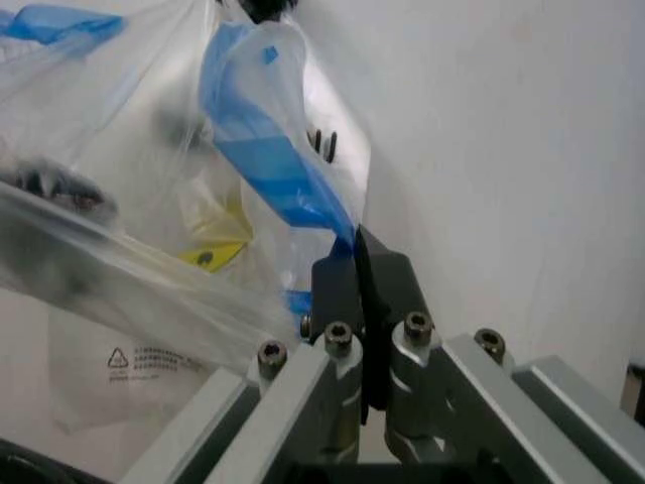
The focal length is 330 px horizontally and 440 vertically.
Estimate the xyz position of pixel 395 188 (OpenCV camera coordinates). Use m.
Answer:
(0.097, -0.054, 0.419)

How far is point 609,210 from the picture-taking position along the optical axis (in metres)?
0.387

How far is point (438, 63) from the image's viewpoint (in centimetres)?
40.8

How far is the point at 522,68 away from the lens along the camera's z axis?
1.296 ft

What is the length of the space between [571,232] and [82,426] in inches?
28.00

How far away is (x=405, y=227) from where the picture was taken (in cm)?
41.9

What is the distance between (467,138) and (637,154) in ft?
0.634

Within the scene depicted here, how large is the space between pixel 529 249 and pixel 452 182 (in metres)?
0.113

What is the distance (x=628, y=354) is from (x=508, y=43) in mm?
316

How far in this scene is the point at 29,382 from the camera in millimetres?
504

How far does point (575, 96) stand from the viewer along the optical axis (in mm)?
388

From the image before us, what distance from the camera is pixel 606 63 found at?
1.256 ft

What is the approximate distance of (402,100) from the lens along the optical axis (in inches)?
16.34

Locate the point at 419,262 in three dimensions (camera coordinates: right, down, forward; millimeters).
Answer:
(128, 17, 417)

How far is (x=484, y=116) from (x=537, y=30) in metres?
0.097

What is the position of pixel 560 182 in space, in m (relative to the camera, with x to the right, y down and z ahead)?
(0.293, -0.057, 0.393)

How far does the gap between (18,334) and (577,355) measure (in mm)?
793

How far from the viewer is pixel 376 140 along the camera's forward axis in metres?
0.420
